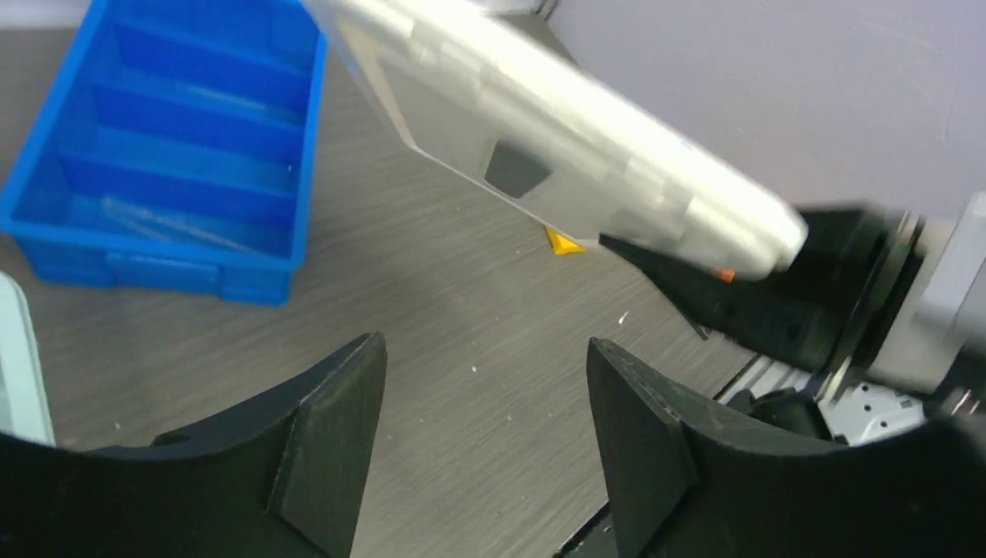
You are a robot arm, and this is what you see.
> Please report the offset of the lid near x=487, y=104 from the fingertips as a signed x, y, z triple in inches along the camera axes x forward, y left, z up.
(1.2, -0.1, 3.2)
